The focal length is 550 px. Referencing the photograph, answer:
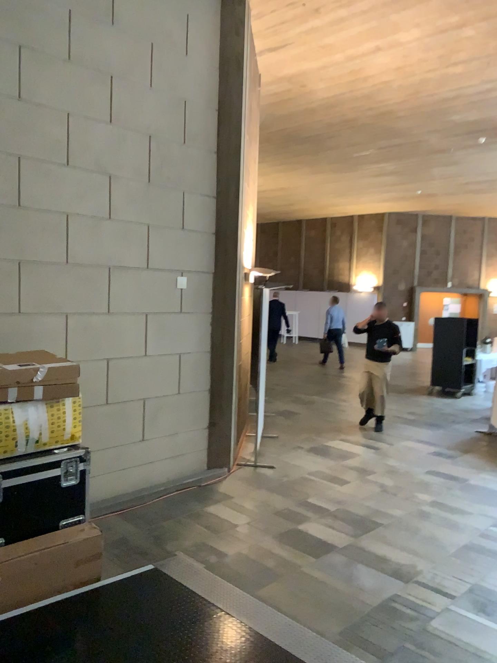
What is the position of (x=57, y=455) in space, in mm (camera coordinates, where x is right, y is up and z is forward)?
(-1229, -806, 3537)

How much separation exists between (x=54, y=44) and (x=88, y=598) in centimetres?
397

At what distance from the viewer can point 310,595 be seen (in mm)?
3465

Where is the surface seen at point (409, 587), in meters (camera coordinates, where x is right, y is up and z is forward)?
(1.03, -1.67, 3.59)

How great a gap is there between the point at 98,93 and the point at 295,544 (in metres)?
3.85

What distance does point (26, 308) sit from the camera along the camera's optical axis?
425cm

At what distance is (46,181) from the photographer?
169 inches

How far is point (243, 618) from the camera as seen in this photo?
10.5 ft

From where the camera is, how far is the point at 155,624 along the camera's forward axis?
3.09 metres

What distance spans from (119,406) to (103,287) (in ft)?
3.46

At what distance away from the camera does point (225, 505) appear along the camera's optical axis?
15.8 ft

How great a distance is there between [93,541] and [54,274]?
6.75 ft

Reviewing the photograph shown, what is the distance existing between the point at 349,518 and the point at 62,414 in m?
2.51

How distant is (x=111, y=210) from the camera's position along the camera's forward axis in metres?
4.70

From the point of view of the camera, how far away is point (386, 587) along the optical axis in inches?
141

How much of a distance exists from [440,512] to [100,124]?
4.36m

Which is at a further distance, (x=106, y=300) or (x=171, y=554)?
(x=106, y=300)

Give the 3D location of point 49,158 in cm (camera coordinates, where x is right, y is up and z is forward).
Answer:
(-155, 133, 428)

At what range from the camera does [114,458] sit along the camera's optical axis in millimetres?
4875
